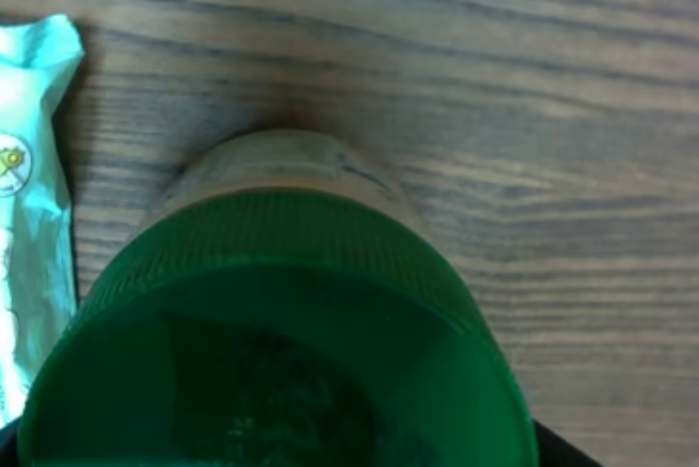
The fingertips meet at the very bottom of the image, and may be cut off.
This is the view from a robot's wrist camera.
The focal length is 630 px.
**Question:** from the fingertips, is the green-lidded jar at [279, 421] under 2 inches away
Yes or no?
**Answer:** Yes.

